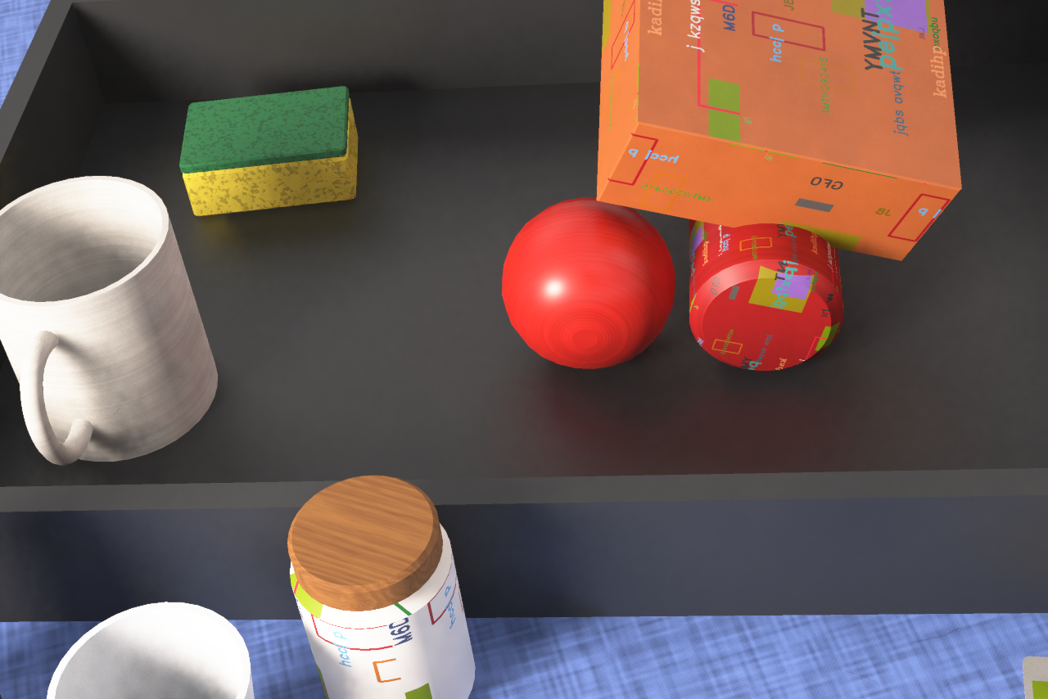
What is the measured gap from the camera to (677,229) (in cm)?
92.5

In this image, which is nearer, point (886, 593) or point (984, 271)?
point (886, 593)

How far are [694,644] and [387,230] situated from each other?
1.045 feet

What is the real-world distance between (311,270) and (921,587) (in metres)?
0.373

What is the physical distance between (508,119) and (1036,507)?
0.432 metres

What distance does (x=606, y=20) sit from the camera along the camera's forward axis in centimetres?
85.3

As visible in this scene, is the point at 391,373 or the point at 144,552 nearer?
the point at 144,552

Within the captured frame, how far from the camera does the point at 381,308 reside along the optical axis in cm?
90.4

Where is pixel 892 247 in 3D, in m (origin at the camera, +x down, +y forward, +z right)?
(-0.048, 0.824, 0.173)

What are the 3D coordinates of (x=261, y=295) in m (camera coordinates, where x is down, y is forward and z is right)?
(-0.028, 0.921, -0.138)

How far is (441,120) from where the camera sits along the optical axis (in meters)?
1.016

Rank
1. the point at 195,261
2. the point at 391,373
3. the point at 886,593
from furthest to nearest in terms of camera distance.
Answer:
1. the point at 195,261
2. the point at 391,373
3. the point at 886,593

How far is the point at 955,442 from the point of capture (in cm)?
79.9

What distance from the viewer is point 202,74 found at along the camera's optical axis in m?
1.042

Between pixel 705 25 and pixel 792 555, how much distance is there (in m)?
0.244

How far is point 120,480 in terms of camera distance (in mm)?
835

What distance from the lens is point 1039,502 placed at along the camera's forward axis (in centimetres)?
68.3

